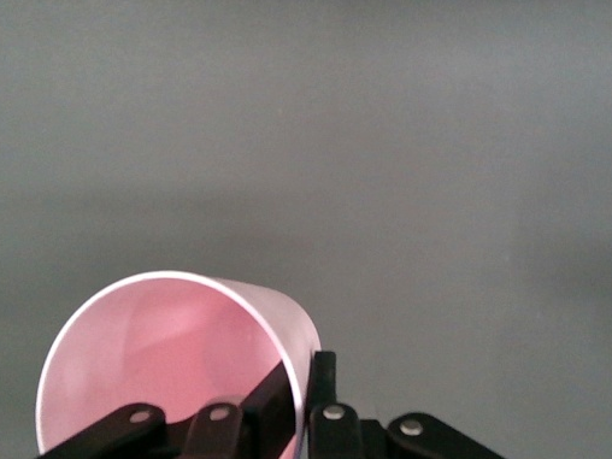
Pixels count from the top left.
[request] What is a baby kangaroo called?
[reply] A joey
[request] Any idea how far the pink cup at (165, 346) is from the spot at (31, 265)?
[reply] 49.8 cm.
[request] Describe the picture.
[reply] A black gripper holds the side of a pink cup with a white rim against a plain grey background.
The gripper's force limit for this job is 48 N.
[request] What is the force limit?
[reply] The force limit is 48 N.
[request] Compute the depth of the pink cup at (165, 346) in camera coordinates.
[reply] 18.9 cm.
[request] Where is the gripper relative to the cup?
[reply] One finger of the gripper is inside the cup and the other is just outside it, with the cup's wall between them.
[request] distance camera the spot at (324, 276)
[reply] 56.2 cm.
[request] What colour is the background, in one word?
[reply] Grey
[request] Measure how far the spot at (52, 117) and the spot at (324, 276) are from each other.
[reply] 36.3 cm.
